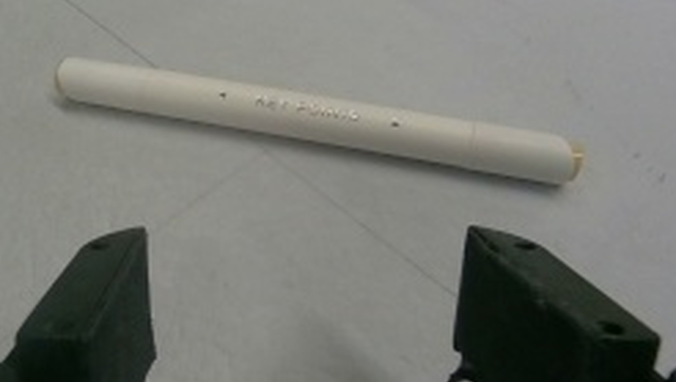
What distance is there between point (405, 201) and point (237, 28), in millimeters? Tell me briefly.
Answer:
Straight-line distance, point (405, 201) to point (237, 28): 88 millimeters.
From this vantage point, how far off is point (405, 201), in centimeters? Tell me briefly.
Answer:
Point (405, 201) is at a depth of 16.3 centimeters.
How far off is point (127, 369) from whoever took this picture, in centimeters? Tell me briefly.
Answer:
Point (127, 369) lies at roughly 8.0 centimeters from the camera.
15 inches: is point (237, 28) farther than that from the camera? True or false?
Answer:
False.
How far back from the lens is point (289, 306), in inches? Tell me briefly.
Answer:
Point (289, 306) appears at a camera distance of 5.5 inches.
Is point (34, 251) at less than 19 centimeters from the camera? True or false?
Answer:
True.
